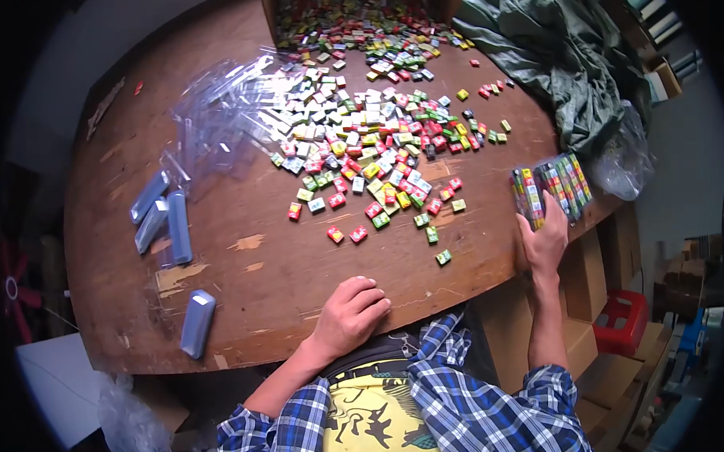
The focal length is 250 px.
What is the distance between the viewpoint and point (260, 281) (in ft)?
1.261

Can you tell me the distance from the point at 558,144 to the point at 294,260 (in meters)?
0.670

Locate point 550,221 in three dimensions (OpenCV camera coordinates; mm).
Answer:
(314, -8, 317)

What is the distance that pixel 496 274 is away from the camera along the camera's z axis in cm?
40.7

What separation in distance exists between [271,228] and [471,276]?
1.195ft

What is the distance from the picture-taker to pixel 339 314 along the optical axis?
0.324 metres

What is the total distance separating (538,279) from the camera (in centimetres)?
32.4

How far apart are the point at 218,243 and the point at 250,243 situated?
67 mm

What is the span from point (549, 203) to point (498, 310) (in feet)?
1.070

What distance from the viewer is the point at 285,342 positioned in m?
0.374

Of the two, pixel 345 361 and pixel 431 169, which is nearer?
pixel 345 361

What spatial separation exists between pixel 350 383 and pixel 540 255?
1.181ft

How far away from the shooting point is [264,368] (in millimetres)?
460

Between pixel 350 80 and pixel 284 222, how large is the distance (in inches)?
12.45

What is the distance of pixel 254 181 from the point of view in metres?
0.405

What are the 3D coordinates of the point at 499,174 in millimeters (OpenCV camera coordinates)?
(278, -106, 431)

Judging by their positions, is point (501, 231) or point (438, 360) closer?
point (438, 360)

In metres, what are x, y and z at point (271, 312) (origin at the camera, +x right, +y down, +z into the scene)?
(-0.157, 0.148, 0.381)

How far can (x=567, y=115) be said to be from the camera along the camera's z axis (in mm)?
372

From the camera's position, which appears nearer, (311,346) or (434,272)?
(311,346)

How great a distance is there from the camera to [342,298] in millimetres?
344
